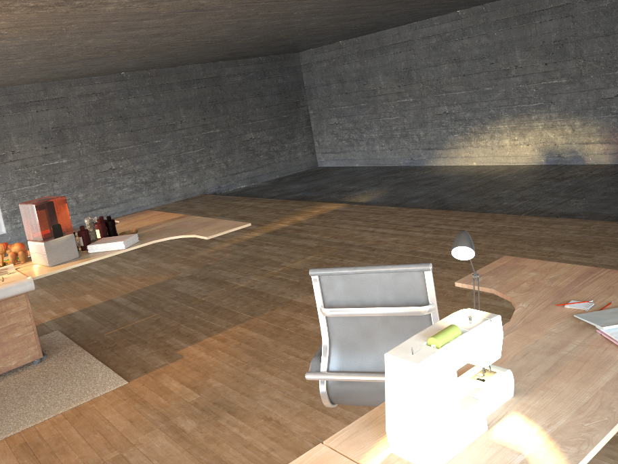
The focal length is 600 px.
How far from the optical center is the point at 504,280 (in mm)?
2490

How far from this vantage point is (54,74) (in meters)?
8.92

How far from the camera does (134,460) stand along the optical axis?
311cm

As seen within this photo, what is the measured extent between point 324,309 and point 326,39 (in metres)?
9.25

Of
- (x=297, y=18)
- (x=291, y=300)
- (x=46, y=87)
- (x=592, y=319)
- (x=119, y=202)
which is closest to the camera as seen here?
(x=592, y=319)

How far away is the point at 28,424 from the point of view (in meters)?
3.67

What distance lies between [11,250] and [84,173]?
624 centimetres

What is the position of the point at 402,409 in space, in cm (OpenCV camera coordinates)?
(22, 41, 144)

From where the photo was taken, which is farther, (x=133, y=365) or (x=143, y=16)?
(x=143, y=16)

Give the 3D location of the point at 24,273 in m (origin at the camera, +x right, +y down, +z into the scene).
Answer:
(-1.95, 0.28, 4.21)

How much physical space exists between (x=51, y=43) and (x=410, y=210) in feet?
14.4

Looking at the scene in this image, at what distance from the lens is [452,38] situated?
972 centimetres

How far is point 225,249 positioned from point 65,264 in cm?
284

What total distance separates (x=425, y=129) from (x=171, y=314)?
6.99m

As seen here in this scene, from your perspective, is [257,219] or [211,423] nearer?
[211,423]

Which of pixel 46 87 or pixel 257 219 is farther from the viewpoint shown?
pixel 46 87

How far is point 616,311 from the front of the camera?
200 cm

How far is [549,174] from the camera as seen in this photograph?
8.32 m

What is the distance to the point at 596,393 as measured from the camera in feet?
5.26

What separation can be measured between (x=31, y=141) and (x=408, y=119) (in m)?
6.57

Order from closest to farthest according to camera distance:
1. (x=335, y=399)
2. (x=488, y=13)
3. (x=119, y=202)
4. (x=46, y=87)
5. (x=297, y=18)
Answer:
(x=335, y=399), (x=297, y=18), (x=488, y=13), (x=46, y=87), (x=119, y=202)

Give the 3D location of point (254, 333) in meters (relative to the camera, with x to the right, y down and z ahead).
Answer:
(-0.39, 0.72, 4.41)

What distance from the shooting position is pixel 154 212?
583 centimetres
